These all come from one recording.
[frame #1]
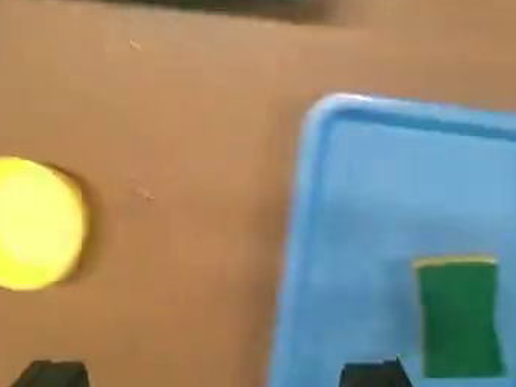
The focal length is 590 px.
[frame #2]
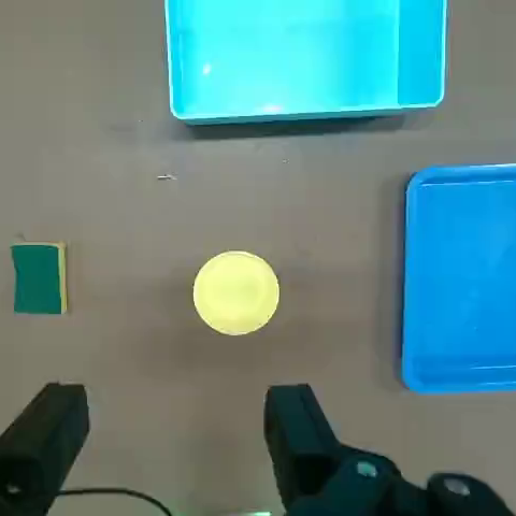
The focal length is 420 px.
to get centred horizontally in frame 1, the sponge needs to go left.
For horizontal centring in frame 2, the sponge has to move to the right.
